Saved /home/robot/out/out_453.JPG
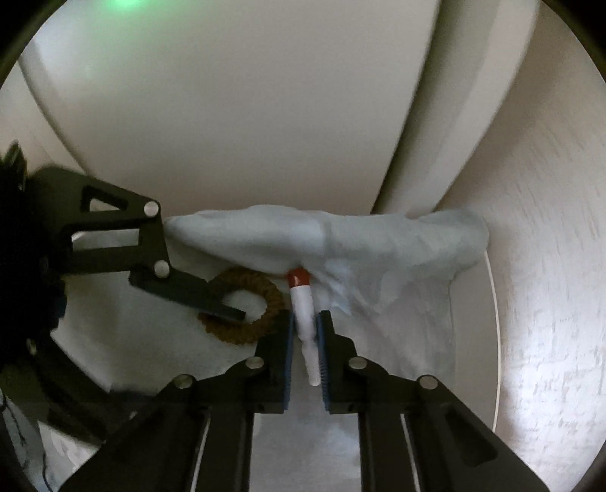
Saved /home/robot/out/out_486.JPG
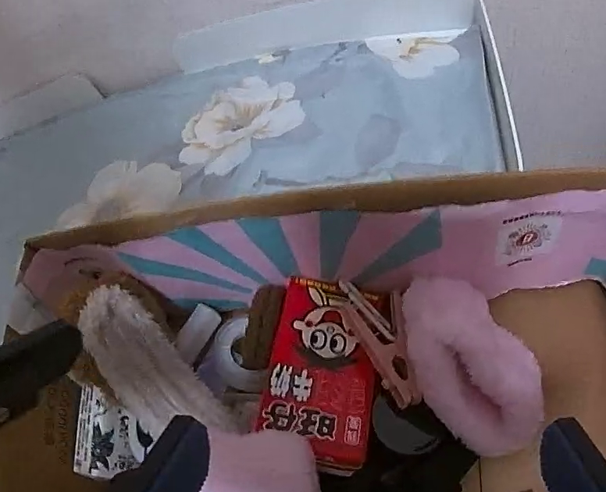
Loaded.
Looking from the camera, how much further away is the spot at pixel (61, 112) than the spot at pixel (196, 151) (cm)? 10.1 cm
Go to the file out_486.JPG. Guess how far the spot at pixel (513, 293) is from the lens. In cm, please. 22.4 cm
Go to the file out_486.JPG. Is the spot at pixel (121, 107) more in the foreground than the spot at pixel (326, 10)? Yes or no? no
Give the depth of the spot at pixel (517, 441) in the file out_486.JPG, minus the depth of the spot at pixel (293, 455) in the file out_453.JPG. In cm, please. 9.4 cm
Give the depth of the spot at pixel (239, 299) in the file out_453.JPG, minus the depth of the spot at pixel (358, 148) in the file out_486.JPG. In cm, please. -18.4 cm
